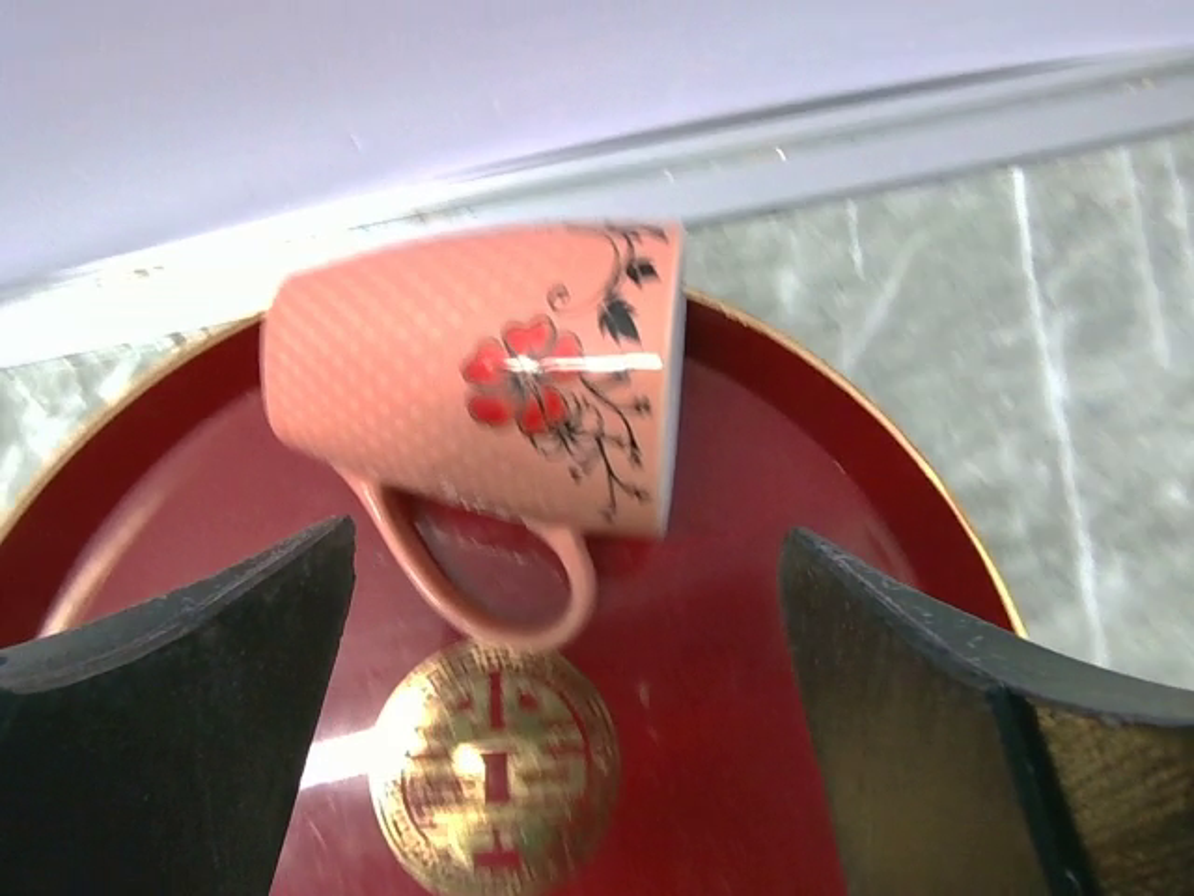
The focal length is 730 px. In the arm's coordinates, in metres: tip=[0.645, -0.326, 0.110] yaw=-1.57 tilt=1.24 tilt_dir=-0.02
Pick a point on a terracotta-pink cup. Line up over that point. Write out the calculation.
Terracotta-pink cup: pixel (491, 372)
Where the gripper would land: (562, 589)
Gap right in the image ~ -0.017 m
Gap up in the image ~ 0.037 m
Image right, in the arm's axes = (cos(yaw), sin(yaw)) = (cos(-1.57), sin(-1.57)) = (0.001, -1.000)
Image up, in the arm's axes = (-sin(yaw), cos(yaw)) = (1.000, 0.001)
Move = gap right * image right + gap up * image up = -0.017 * (0.001, -1.000) + 0.037 * (1.000, 0.001) = (0.037, 0.017) m
Target = tip + move = (0.645, -0.326) + (0.037, 0.017) = (0.682, -0.309) m
Distance to move = sqrt(0.037**2 + 0.017**2) = 0.041 m
Lined up to begin with (within 0.02 m)? 0.041 >= 0.02, so no
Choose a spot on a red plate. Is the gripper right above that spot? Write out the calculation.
Red plate: pixel (674, 691)
Where the gripper would land: (562, 589)
Gap right in the image ~ 0.034 m
Gap up in the image ~ -0.026 m
Image right, in the arm's axes = (cos(yaw), sin(yaw)) = (cos(-1.57), sin(-1.57)) = (0.001, -1.000)
Image up, in the arm's axes = (-sin(yaw), cos(yaw)) = (1.000, 0.001)
Move = gap right * image right + gap up * image up = 0.034 * (0.001, -1.000) + (-0.026) * (1.000, 0.001) = (-0.026, -0.034) m
Target = tip + move = (0.645, -0.326) + (-0.026, -0.034) = (0.619, -0.360) m
Distance to move = sqrt((-0.026)**2 + (-0.034)**2) = 0.043 m
Lined up (within 0.02 m)? 0.043 >= 0.02, so no
